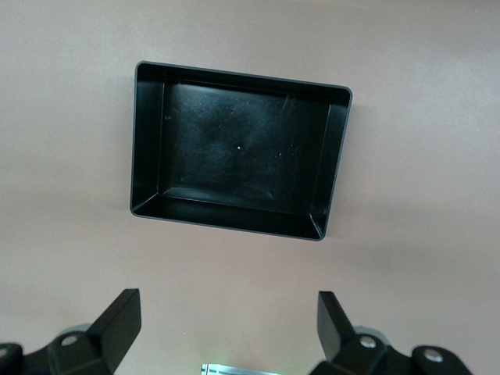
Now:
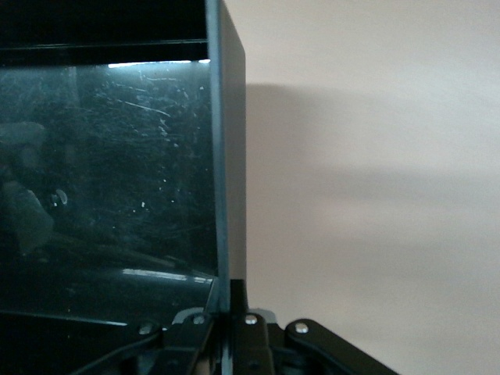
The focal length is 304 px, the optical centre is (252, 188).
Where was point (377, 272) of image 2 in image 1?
[347, 169]
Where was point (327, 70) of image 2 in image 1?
[325, 47]
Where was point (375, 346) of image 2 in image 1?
[343, 217]
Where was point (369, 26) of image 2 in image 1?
[349, 24]
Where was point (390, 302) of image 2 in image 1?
[353, 189]
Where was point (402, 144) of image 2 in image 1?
[364, 92]
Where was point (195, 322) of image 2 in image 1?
on the gripper
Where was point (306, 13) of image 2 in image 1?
[315, 14]
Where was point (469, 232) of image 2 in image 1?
[400, 147]
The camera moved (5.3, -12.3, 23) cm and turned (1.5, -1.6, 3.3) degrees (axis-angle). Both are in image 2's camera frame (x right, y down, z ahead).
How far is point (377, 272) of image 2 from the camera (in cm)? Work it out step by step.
Same point in image 1: (347, 169)
Lens distortion: small
Without the rotation = (347, 169) rotated by (-1.5, 1.6, -3.3) degrees = (355, 171)
Parallax in y = 171 − 272 = -101 px
Pixels from centre = 171 − 188 = -17 px
Depth = (focal length × move down − pixels from centre × move ahead) ÷ parallax = (304 × (-12.3) − (-17) × 23) ÷ (-101) = (-3739.2 − (-391)) ÷ (-101) = -3348.2 ÷ (-101) = 33.2 cm
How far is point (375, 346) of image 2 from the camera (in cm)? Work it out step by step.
Same point in image 1: (343, 217)
Lens distortion: small
Without the rotation = (343, 217) rotated by (-1.5, 1.6, -3.3) degrees = (354, 220)
Parallax in y = 220 − 346 = -126 px
Pixels from centre = 220 − 188 = 32 px
Depth = (focal length × move down − pixels from centre × move ahead) ÷ parallax = (304 × (-12.3) − 32 × 23) ÷ (-126) = (-3739.2 − 736) ÷ (-126) = -4475.2 ÷ (-126) = 35.5 cm
